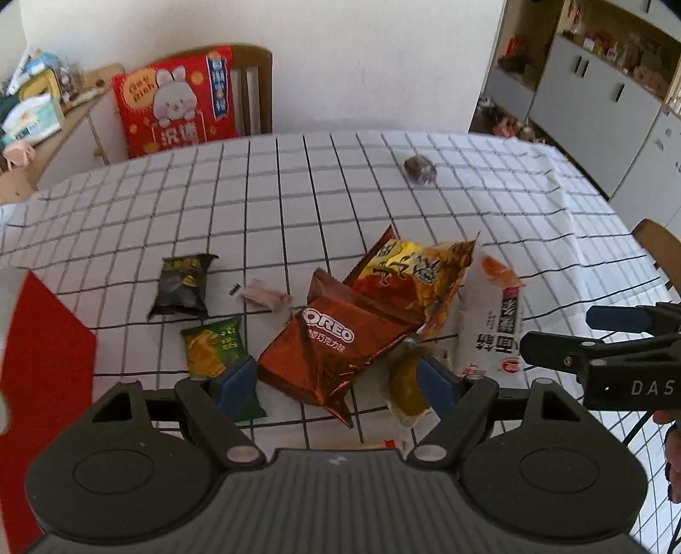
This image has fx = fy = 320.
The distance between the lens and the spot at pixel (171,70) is 63 centimetres.
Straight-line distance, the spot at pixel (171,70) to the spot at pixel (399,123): 83 centimetres.
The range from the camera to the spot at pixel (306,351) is 20 centimetres.
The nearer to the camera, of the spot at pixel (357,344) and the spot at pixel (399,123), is the spot at pixel (357,344).
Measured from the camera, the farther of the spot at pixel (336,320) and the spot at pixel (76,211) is the spot at pixel (76,211).
